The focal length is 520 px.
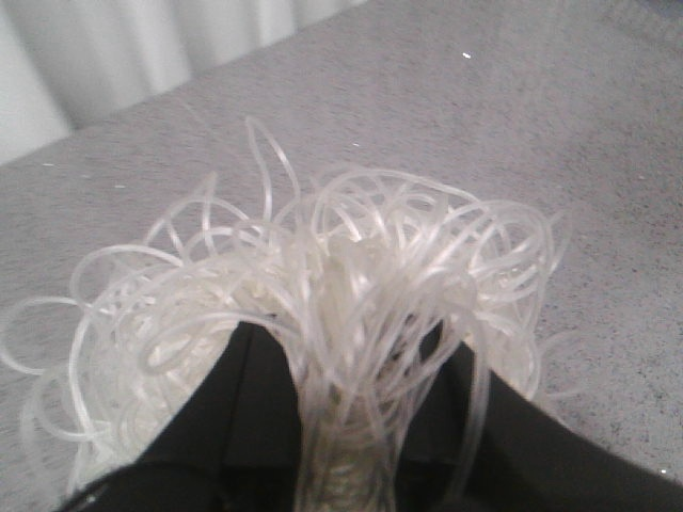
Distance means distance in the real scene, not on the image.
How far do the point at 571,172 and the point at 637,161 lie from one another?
59mm

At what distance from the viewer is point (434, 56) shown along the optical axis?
0.560 m

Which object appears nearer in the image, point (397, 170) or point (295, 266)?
point (295, 266)

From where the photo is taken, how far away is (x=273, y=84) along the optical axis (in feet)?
1.766

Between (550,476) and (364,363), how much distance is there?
0.138 ft

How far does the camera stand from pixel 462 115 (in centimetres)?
49.5

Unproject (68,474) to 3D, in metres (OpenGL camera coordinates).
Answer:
(-0.158, -0.140, -0.305)

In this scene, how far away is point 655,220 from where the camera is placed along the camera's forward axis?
407 mm

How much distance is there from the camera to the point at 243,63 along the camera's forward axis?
567mm

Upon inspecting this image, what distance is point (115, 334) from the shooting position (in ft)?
0.919

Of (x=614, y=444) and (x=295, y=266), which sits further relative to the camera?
(x=614, y=444)

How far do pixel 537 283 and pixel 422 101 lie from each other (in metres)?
0.225

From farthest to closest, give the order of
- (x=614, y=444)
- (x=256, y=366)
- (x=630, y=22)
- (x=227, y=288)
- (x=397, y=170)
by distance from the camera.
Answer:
1. (x=630, y=22)
2. (x=397, y=170)
3. (x=614, y=444)
4. (x=227, y=288)
5. (x=256, y=366)

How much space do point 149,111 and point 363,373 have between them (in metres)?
0.483

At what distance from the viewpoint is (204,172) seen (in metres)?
0.460

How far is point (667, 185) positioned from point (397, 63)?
279 millimetres

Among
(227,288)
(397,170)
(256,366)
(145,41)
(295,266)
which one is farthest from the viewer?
(145,41)

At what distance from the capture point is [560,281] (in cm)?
37.6

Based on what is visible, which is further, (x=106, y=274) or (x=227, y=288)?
(x=106, y=274)

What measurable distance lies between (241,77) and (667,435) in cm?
47.4

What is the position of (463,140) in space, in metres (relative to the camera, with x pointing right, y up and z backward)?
(0.110, 0.083, -0.474)

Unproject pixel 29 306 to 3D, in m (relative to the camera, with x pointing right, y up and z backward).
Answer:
(-0.225, -0.053, -0.379)

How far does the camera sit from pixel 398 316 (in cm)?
11.3
